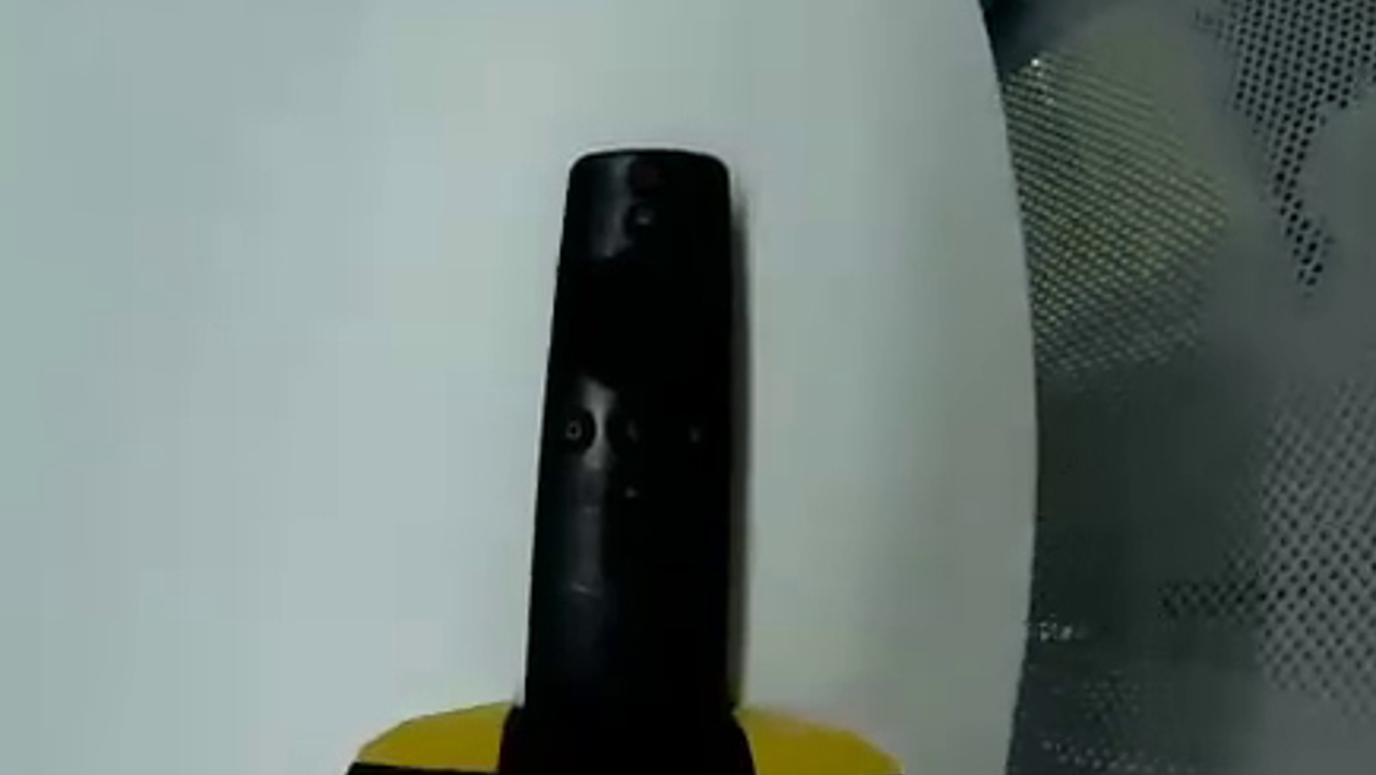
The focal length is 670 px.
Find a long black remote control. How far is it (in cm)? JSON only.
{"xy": [618, 732], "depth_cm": 10.2}
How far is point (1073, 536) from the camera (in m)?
0.131
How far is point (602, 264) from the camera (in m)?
0.130
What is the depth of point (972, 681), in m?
0.122
